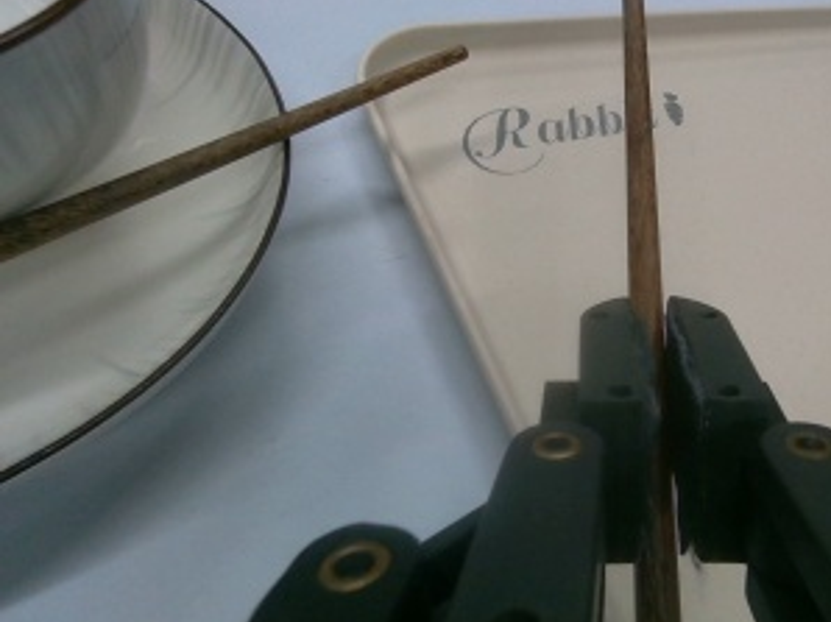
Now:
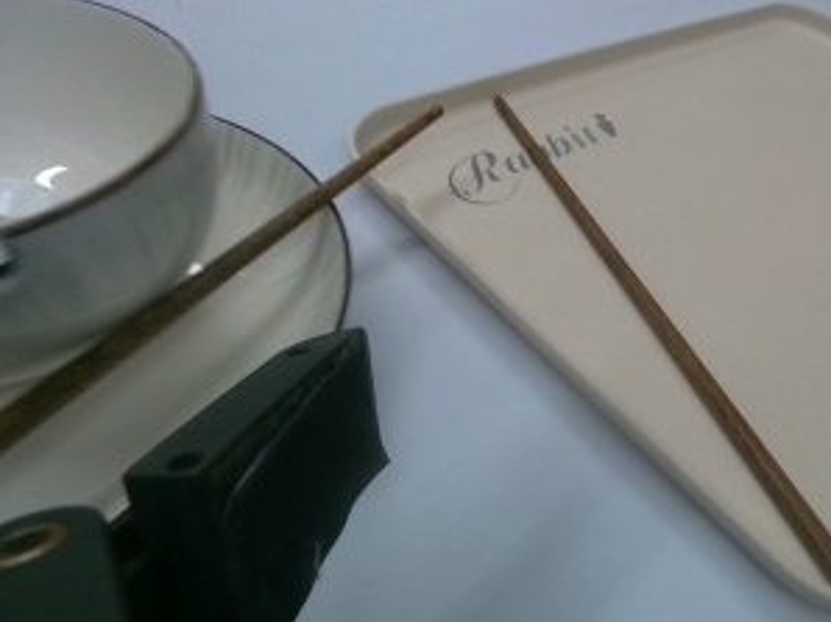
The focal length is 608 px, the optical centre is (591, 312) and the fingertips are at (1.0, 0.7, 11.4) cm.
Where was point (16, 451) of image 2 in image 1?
out of view
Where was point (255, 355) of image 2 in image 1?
[152, 298]
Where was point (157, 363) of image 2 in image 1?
[42, 275]
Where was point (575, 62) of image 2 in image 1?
[664, 24]
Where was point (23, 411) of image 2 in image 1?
out of view
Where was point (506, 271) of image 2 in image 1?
[486, 263]
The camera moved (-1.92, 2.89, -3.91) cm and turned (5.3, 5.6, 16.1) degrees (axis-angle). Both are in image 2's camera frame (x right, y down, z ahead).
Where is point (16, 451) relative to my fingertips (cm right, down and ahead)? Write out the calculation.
Same point in image 1: out of view, so can't triangulate
Estimated depth ≈ 14.7 cm
Right of the camera ≈ -14.1 cm
Down from the camera ≈ 3.4 cm
Offset = (right, down, depth) - fingertips = (-14.1, 3.4, 14.7) - (1.0, 0.7, 11.4) = (-15.1, 2.7, 3.3) cm
Between the fingers? no
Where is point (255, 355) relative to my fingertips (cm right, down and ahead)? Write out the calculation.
Same point in image 1: (152, 298)
Lens distortion: small
With the camera's turn undone = (152, 298) rotated by (-5.3, -5.6, -16.1) degrees = (72, 498)
Disparity in x = 72 - 255 = -183 px
Pixels from centre = 72 - 591 = -519 px
Depth = (focal length · move right - pixels from centre · move ahead) / disparity = (608 · (-1.92) - (-519) · (-3.91)) / (-183) = (-1167.36 - 2029.29) / (-183) = -3196.65 / (-183) = 17.5 cm
Right of the camera = (x - centre x) · depth / focal length = (255 - 591) · 17.5 / 608 = -9.7 cm
Down from the camera = (y - centre y) · depth / focal length = (355 - 312) · 17.5 / 608 = 1.2 cm
Offset = (right, down, depth) - fingertips = (-9.7, 1.2, 17.5) - (1.0, 0.7, 11.4) = (-10.7, 0.5, 6.1) cm
Between the fingers? no
